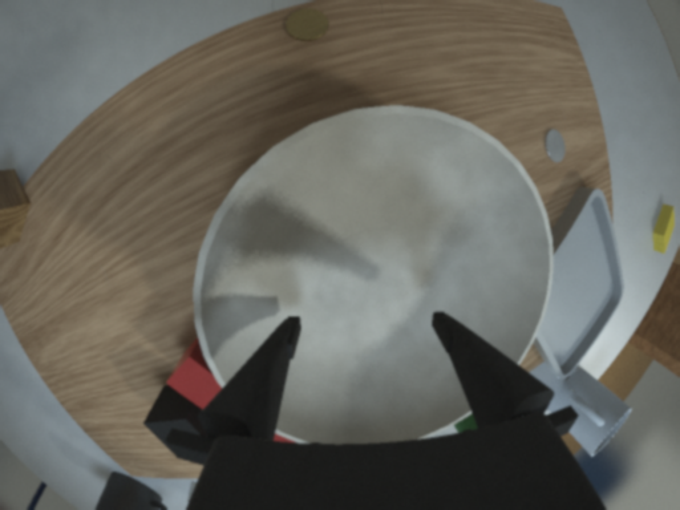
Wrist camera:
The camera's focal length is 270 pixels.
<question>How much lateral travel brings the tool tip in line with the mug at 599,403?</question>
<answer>0.273 meters right</answer>
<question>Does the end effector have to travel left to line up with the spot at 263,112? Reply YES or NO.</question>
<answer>YES</answer>
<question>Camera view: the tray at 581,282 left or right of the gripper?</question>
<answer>right</answer>
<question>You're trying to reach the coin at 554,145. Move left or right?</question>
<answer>right</answer>
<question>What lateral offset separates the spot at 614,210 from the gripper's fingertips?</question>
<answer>0.257 meters right</answer>
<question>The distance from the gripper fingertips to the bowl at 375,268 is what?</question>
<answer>0.030 meters</answer>
